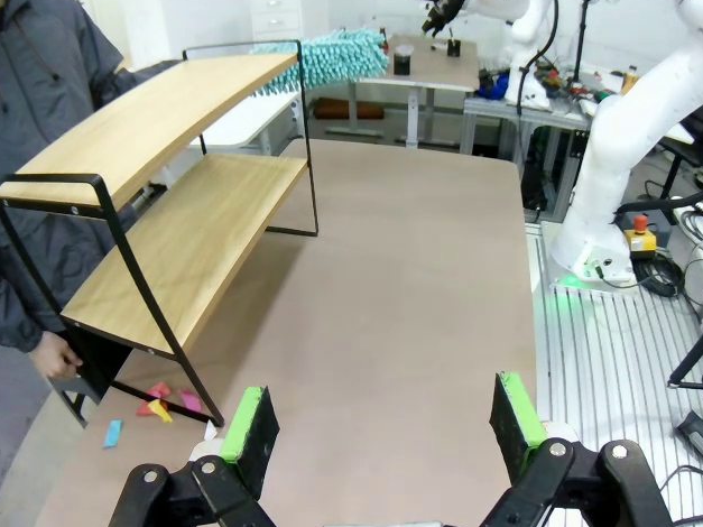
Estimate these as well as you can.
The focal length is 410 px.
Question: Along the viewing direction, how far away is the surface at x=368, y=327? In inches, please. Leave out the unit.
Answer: 23.4

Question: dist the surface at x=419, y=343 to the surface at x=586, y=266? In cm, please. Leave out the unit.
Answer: 51.0

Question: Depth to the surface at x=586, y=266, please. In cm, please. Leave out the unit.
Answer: 81.4

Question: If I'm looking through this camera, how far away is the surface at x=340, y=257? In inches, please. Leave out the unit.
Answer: 28.1

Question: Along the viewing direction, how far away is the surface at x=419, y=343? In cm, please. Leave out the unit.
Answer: 56.9

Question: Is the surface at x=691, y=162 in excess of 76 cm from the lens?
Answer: Yes

